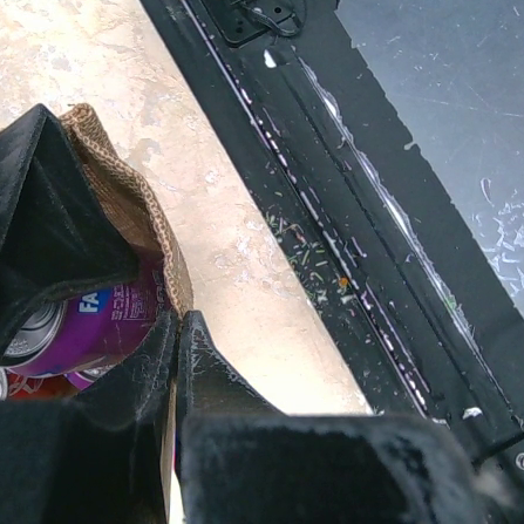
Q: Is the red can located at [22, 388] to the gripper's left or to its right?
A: left
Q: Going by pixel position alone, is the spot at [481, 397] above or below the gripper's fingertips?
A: below
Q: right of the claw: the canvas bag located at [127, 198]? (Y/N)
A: N
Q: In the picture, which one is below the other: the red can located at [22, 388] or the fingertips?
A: the red can located at [22, 388]
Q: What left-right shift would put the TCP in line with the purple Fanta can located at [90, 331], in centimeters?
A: left: 3.9 centimeters
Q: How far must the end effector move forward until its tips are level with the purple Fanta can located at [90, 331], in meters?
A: about 0.018 meters
